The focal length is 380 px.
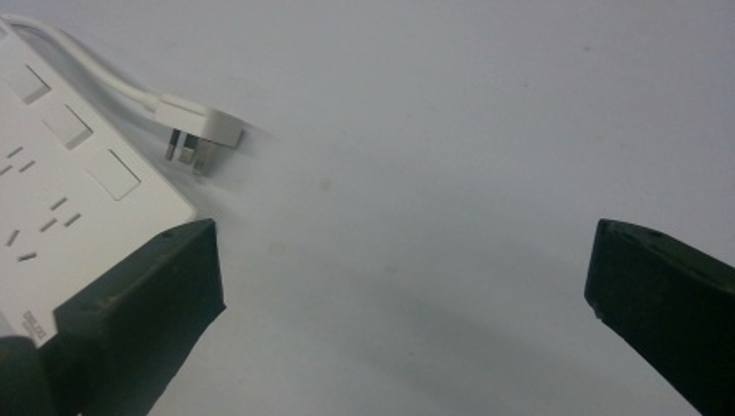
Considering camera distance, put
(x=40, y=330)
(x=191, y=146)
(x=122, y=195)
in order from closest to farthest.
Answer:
(x=40, y=330)
(x=122, y=195)
(x=191, y=146)

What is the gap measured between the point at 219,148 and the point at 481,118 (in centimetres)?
15.2

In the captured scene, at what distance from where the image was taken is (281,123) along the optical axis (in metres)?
0.222

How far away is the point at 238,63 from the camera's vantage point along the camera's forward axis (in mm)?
242

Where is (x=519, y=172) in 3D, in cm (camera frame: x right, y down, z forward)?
(8.2, -2.0, 20.2)

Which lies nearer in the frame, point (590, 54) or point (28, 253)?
point (28, 253)

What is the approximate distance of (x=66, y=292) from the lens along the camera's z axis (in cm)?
16.1

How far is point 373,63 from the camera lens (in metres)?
0.237

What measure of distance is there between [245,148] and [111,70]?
0.116 metres

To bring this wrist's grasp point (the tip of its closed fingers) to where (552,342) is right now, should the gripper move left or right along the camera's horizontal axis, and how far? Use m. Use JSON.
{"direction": "right", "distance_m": 0.074}

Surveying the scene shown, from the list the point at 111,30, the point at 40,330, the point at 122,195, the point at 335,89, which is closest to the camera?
the point at 40,330

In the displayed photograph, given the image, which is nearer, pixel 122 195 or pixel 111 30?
pixel 122 195

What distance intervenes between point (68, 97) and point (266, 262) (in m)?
0.144

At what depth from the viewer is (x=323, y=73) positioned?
23.6cm

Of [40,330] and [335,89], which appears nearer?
[40,330]

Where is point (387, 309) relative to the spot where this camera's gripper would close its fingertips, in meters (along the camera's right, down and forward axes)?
(0.001, 0.039, 0.064)

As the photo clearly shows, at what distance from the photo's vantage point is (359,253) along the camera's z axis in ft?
0.615

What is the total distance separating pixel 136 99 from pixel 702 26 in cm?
34.7

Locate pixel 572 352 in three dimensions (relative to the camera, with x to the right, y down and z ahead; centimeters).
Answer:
(9.1, 6.3, 16.5)

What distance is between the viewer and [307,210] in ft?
0.650

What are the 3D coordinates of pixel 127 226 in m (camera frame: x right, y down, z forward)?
(-0.110, 0.008, 0.172)

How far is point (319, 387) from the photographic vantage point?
16.4cm

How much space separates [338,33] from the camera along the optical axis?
24.9 cm

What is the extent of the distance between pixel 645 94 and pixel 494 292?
154 mm

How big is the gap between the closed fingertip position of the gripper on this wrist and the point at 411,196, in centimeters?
8.9

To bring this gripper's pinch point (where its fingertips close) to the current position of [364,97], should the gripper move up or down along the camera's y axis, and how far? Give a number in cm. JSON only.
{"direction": "up", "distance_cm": 7.5}
